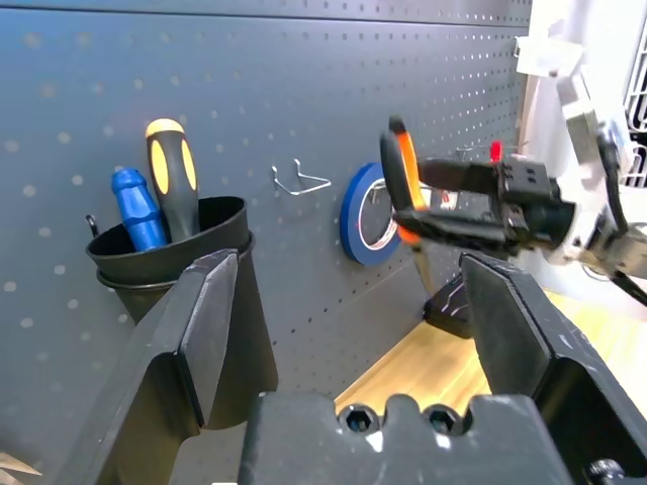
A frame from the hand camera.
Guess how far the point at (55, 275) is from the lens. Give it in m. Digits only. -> 0.234
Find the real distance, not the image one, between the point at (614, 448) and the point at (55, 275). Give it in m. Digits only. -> 0.266
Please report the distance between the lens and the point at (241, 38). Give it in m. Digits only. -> 0.285
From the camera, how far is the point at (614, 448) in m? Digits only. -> 0.065
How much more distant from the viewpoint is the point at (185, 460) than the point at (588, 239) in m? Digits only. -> 0.069
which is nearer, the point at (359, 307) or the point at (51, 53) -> point at (51, 53)
